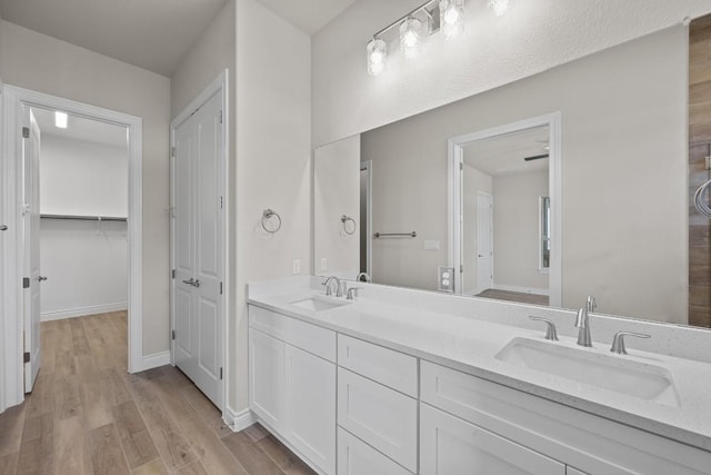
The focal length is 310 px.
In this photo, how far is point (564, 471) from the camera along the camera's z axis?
2.70ft

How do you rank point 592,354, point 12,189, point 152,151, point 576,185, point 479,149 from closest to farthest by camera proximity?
point 592,354, point 576,185, point 479,149, point 12,189, point 152,151

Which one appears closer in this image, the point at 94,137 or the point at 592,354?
the point at 592,354

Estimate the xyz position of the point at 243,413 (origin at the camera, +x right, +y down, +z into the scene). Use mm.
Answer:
(-725, 1139, 2021)

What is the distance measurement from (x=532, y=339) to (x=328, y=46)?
2275mm

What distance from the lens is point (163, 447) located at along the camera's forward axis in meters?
1.84

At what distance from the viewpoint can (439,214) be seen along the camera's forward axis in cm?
175

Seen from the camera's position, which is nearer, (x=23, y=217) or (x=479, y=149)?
(x=479, y=149)

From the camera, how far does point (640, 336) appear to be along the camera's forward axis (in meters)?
1.03

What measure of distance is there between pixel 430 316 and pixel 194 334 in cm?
200

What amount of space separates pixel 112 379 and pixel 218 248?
1.68m

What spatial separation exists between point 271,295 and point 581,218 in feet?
5.84

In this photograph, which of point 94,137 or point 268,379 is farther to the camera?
point 94,137

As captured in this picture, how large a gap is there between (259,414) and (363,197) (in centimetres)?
153

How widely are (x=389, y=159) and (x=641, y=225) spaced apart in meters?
1.26

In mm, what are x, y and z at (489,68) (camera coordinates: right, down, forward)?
(636, -803, 1480)

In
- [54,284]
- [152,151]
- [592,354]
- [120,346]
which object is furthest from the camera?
[54,284]

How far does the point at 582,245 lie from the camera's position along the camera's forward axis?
1.25 metres

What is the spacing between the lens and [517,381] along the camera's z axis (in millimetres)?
892

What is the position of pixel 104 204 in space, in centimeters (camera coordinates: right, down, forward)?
(-399, -53, 496)

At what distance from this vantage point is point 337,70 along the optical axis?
7.27 feet

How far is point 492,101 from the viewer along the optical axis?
1.50 m

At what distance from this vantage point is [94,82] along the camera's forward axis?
8.73 feet
